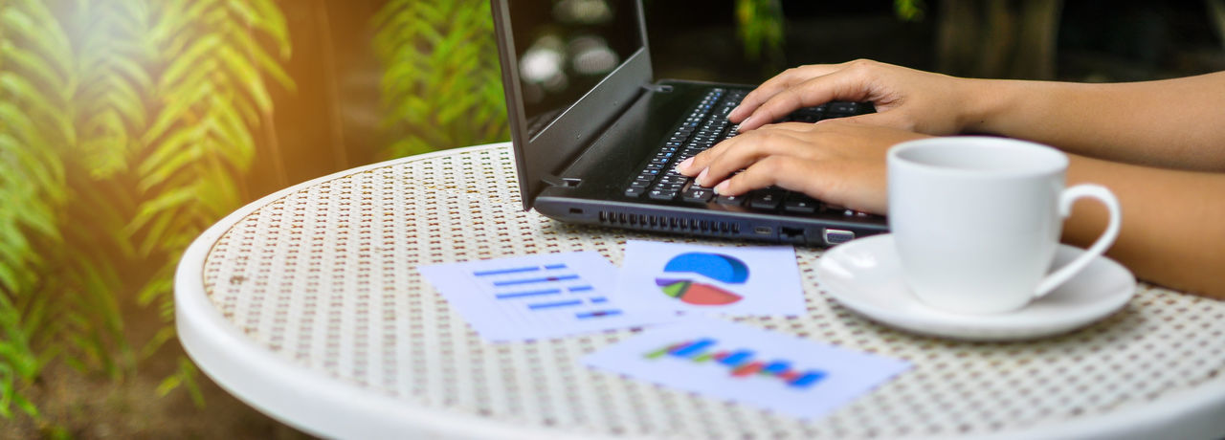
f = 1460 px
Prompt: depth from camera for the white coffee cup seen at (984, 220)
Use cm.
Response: Its depth is about 63.9 cm.

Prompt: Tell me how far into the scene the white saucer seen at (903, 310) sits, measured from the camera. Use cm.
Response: Somewhere near 68.3 cm.

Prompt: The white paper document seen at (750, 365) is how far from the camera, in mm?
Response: I'd estimate 661 mm.

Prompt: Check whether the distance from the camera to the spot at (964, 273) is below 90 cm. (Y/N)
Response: Y

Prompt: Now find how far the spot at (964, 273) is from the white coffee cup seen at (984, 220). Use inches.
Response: I get 1.2 in.

